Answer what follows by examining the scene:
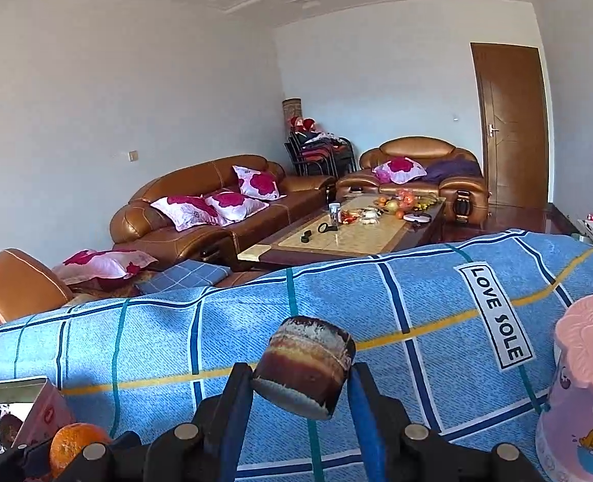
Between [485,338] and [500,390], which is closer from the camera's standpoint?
[500,390]

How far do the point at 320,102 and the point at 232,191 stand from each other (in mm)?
2094

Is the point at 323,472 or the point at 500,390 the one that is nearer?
the point at 323,472

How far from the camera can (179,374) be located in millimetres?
207

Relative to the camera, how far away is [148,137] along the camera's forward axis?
2520 mm

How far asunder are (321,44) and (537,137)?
3.035 meters

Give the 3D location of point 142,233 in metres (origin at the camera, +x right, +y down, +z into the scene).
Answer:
(-1.126, -0.085, 2.119)

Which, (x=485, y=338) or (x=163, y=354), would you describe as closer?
(x=485, y=338)

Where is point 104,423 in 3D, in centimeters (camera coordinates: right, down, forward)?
(-15.7, 14.0, 18.7)

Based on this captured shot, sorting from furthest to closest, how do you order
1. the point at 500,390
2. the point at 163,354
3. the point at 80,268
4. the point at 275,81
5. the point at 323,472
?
1. the point at 275,81
2. the point at 80,268
3. the point at 163,354
4. the point at 500,390
5. the point at 323,472

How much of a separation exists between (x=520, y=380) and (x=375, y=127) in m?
4.071

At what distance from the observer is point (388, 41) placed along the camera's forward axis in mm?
3361

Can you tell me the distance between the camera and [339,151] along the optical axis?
3.786 metres

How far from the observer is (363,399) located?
0.293 ft

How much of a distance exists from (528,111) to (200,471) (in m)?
4.348

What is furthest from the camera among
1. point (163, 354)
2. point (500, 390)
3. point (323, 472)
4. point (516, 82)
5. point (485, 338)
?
point (516, 82)

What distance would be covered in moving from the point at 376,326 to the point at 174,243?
1801 millimetres

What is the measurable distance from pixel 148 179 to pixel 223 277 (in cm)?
175.7

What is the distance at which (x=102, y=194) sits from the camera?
2176 mm

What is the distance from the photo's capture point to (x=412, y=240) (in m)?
1.375

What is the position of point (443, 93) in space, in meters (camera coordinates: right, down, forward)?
(1.774, -1.885, 3.289)

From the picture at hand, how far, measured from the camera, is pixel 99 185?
2.155 meters

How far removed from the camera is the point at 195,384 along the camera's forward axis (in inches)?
8.02
